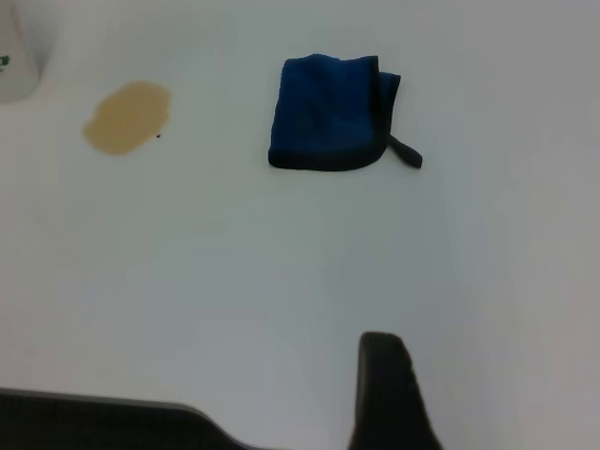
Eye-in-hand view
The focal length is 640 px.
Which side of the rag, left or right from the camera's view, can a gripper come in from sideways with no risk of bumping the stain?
right

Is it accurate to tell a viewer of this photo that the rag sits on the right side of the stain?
yes

